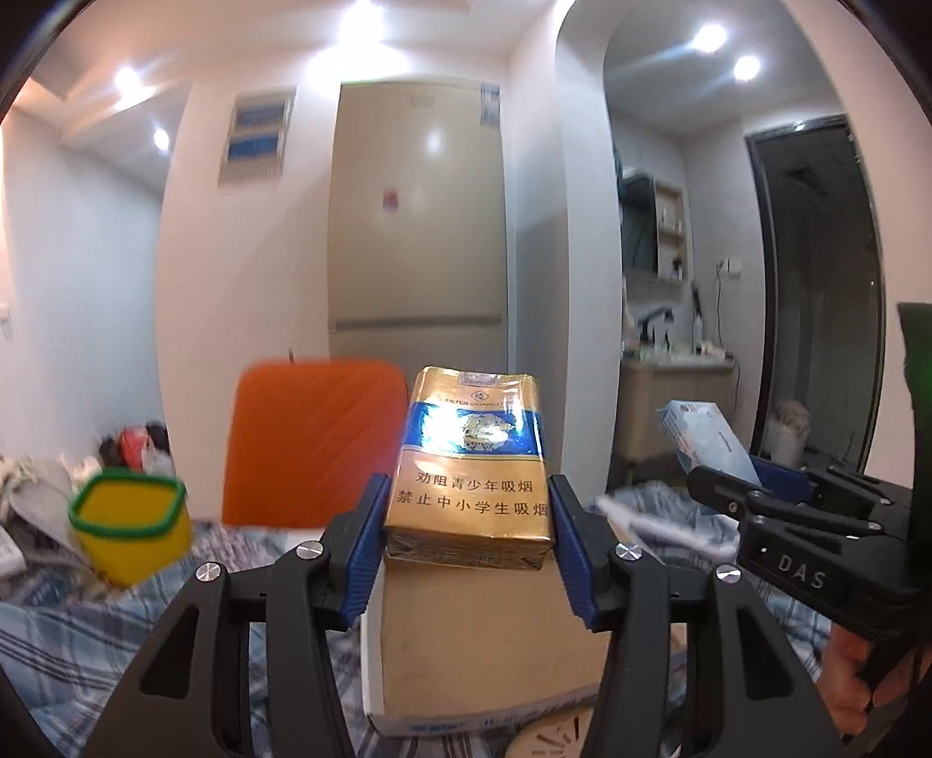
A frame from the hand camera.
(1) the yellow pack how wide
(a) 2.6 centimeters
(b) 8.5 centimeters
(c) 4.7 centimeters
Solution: c
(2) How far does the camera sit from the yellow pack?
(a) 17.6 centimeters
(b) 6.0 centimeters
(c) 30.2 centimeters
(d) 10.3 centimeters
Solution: d
